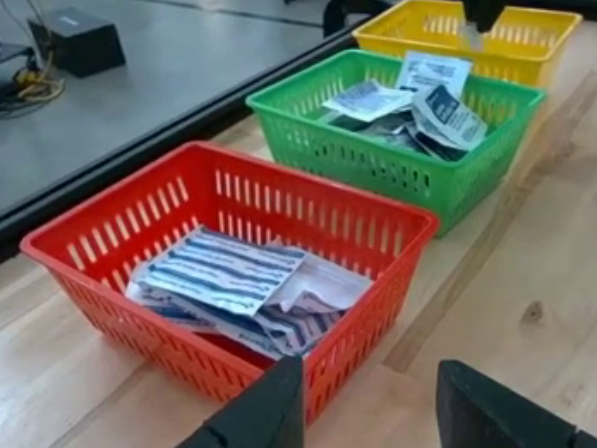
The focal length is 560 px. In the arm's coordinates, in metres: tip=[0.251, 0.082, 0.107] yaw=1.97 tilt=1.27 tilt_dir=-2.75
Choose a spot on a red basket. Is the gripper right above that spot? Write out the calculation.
Red basket: at (114, 253)
Going straight down, the gripper lands: below the image
Error right in the image: about -0.115 m
Error up in the image: about 0.156 m
Image right, in the arm's axes = (cos(yaw), sin(yaw)) = (cos(1.97), sin(1.97)) = (-0.389, 0.921)
Image up, in the arm's axes = (-sin(yaw), cos(yaw)) = (-0.921, -0.389)
Move = error right * image right + error up * image up = -0.115 * (-0.389, 0.921) + 0.156 * (-0.921, -0.389) = (-0.099, -0.167) m
Goal = tip + move = (0.251, 0.082) + (-0.099, -0.167) = (0.152, -0.085) m
Length of the move = sqrt((-0.099)^2 + (-0.167)^2) = 0.194 m
Lined up (within 0.02 m)? 0.194 >= 0.02, so no
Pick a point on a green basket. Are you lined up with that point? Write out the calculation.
Green basket: at (337, 117)
Going straight down, the gripper lands: below the image
Error right in the image: about -0.001 m
Error up in the image: about 0.254 m
Image right, in the arm's axes = (cos(yaw), sin(yaw)) = (cos(1.97), sin(1.97)) = (-0.389, 0.921)
Image up, in the arm's axes = (-sin(yaw), cos(yaw)) = (-0.921, -0.389)
Move = error right * image right + error up * image up = -0.001 * (-0.389, 0.921) + 0.254 * (-0.921, -0.389) = (-0.234, -0.100) m
Goal = tip + move = (0.251, 0.082) + (-0.234, -0.100) = (0.017, -0.018) m
Length of the move = sqrt((-0.234)^2 + (-0.100)^2) = 0.254 m
Lined up (within 0.02 m)? 0.254 >= 0.02, so no
